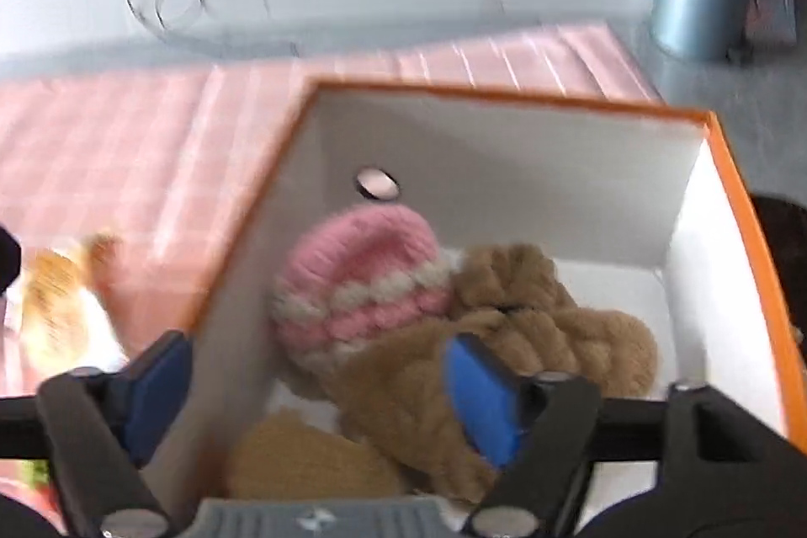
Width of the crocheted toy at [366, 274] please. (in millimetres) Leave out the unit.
83

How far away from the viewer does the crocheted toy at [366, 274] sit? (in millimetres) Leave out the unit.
287

